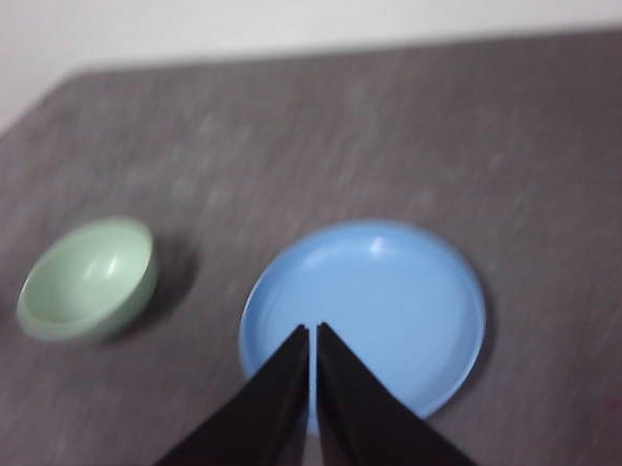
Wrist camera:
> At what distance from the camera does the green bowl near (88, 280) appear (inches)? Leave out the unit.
20.2
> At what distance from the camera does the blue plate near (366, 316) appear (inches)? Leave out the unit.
16.4
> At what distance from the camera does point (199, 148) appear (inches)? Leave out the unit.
26.0
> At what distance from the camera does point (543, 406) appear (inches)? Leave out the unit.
13.3
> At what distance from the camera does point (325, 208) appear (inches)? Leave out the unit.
20.5
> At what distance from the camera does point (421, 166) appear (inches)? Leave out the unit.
20.8
